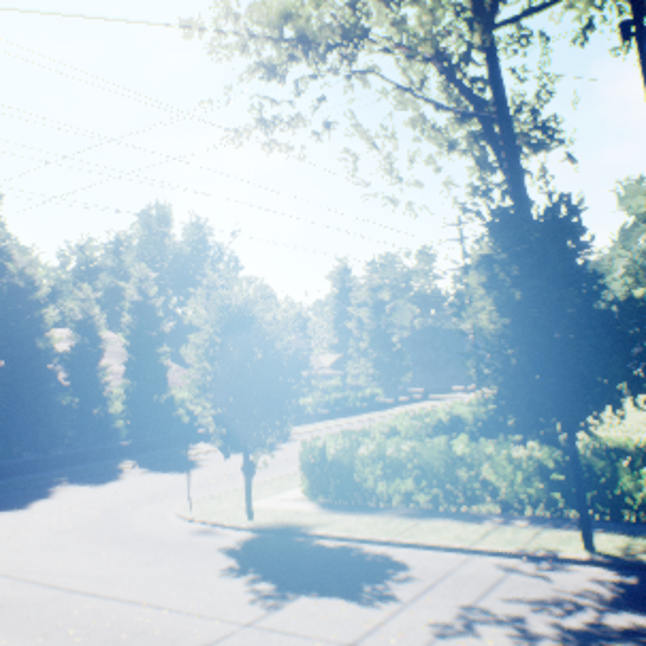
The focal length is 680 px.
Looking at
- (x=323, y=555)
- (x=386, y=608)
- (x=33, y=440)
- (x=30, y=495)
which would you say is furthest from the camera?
(x=33, y=440)

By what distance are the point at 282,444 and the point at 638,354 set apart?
85.6ft

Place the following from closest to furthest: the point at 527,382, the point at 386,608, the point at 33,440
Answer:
the point at 386,608 → the point at 527,382 → the point at 33,440

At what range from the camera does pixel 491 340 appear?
570 inches

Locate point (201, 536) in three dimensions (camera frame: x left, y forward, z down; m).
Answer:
(3.13, 17.28, 5.22)

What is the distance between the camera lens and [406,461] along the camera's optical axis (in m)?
19.1

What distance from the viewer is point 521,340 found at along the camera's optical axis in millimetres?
14496

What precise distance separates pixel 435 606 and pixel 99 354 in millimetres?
27247

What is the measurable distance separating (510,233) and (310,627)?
832 cm

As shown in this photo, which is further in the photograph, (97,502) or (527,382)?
(97,502)

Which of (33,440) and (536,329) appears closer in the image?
(536,329)

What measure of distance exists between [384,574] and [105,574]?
5.61 meters

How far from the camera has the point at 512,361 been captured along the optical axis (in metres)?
13.9

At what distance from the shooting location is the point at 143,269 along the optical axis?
39.9 m

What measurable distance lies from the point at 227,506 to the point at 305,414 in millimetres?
31198

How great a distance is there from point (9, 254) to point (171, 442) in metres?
13.9

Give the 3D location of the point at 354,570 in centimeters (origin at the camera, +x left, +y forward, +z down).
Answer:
(-49, 1395, 469)

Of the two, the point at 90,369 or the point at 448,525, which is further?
the point at 90,369

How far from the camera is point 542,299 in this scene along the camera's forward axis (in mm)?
14211

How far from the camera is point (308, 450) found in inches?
811

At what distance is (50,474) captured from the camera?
2973 centimetres

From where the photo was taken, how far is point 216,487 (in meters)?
24.8

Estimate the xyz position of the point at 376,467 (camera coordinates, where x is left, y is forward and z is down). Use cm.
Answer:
(-135, 2039, 402)
